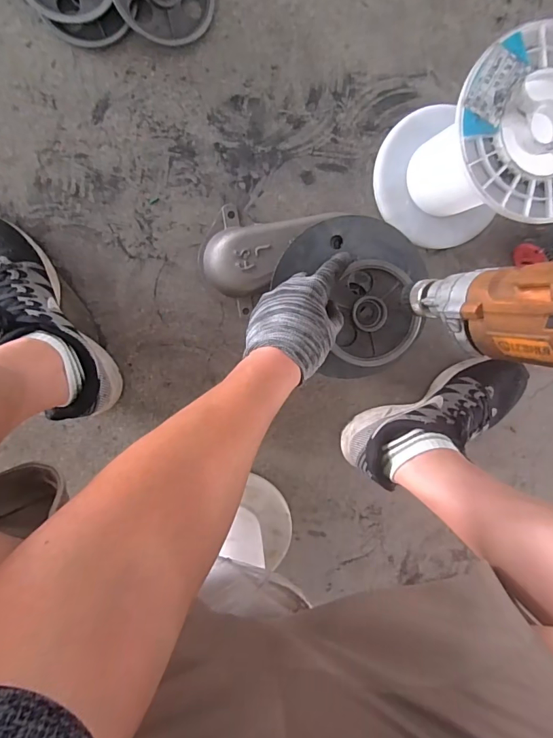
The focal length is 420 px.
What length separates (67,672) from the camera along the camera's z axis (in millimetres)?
176

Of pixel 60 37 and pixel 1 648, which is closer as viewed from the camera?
pixel 1 648

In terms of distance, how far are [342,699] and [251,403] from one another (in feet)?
0.694

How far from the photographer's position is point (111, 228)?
0.570 metres

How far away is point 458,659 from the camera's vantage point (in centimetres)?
31.7

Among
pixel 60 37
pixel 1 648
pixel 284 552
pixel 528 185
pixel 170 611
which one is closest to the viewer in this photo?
pixel 1 648

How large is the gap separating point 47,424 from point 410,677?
1.815 feet

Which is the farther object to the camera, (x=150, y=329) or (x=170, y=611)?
(x=150, y=329)

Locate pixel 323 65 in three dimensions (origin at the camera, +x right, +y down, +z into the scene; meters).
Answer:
(0.065, -0.416, 0.543)

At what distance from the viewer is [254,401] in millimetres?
332

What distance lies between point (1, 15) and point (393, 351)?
0.646m

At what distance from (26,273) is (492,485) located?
601 mm

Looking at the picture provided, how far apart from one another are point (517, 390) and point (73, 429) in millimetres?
662

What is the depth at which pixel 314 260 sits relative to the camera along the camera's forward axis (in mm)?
482

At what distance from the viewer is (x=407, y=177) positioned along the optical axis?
1.843 ft

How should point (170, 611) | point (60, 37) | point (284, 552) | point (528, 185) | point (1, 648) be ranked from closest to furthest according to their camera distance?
point (1, 648)
point (170, 611)
point (528, 185)
point (60, 37)
point (284, 552)

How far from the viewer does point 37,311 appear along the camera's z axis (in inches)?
19.80

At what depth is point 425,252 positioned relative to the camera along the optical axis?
60.6 cm

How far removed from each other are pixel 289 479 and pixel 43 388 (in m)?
0.375

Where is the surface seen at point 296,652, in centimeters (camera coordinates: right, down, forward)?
(1.6, 21.4, 33.1)

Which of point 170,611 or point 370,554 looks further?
point 370,554

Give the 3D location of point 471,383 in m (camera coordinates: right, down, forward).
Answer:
(0.280, 0.018, 0.591)

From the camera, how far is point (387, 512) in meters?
0.693
